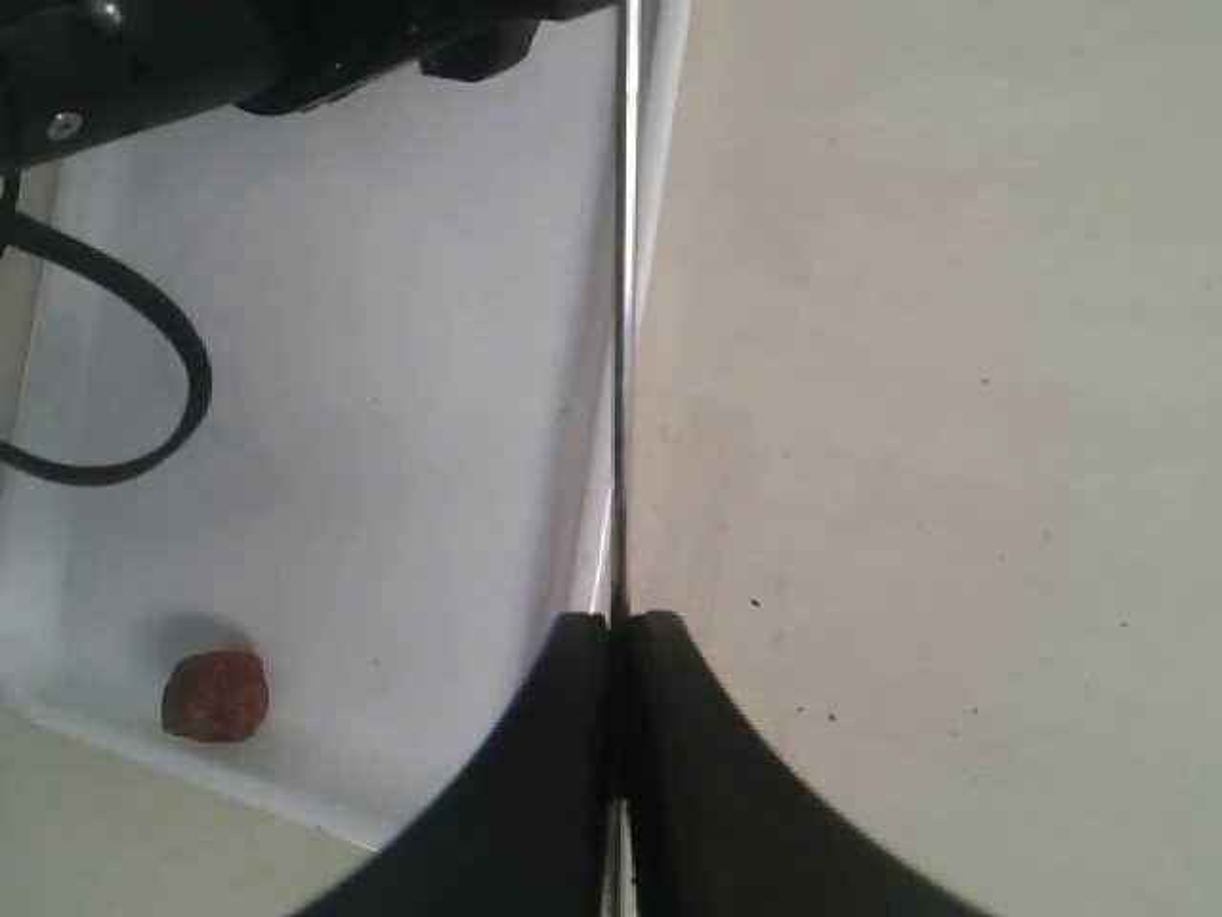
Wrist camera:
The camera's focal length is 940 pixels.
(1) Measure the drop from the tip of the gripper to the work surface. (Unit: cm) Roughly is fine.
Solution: 9 cm.
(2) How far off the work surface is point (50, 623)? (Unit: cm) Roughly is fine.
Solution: 0 cm.
